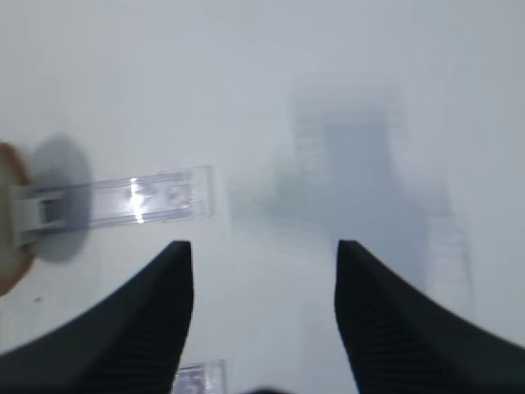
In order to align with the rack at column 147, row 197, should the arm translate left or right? left
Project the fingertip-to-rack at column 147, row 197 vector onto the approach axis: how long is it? roughly 172 millimeters
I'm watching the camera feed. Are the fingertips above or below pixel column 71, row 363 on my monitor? above
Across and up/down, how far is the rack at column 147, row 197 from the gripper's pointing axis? 87 millimeters to the left, then 51 millimeters down
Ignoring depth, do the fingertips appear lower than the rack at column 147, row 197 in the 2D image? yes
